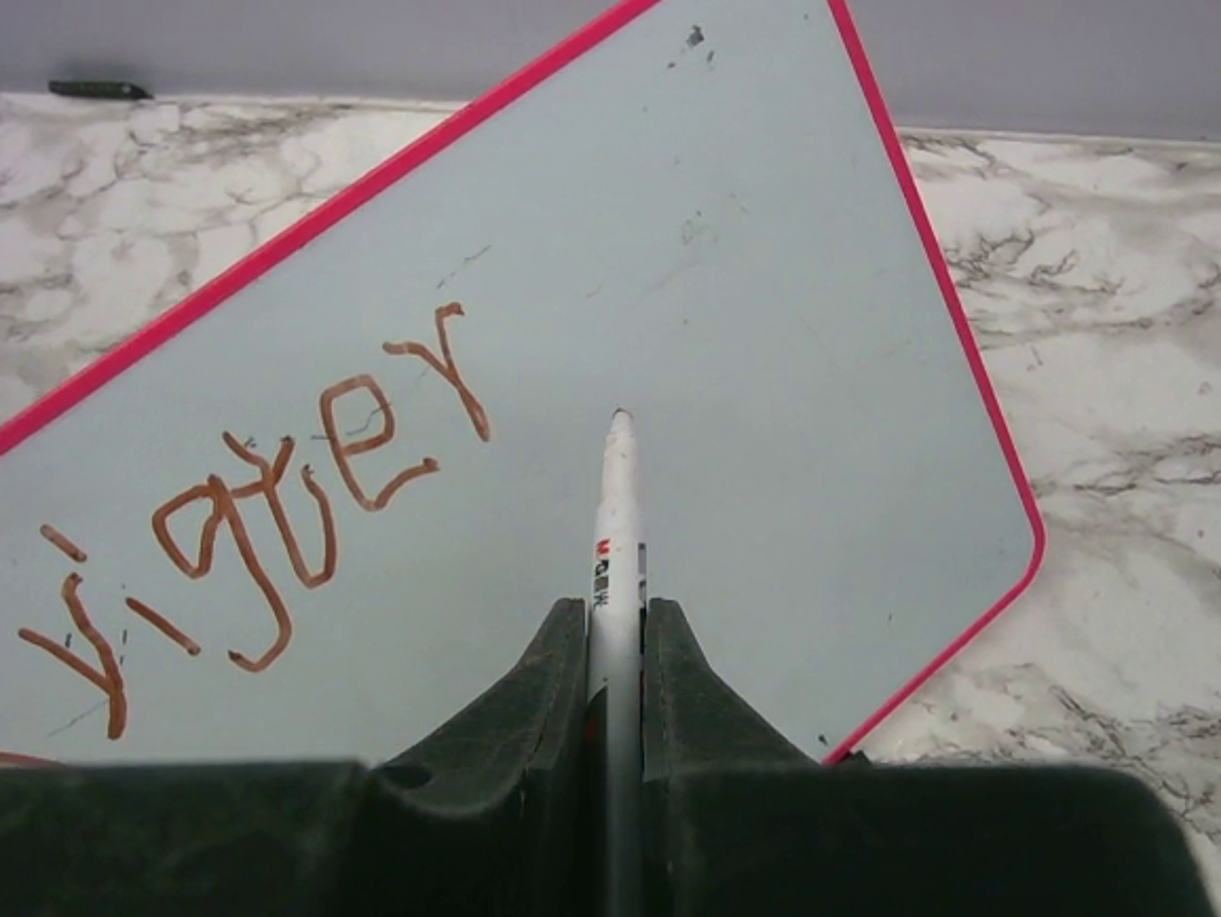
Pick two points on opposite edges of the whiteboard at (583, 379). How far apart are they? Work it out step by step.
True size ~ 32.2 cm
Opposite edges: (69, 385), (984, 376)
Apparent size = sqrt((984 - 69)**2 + (385 - 376)**2) = 915 px
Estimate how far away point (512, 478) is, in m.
0.27
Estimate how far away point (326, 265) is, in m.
0.23
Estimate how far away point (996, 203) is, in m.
0.50
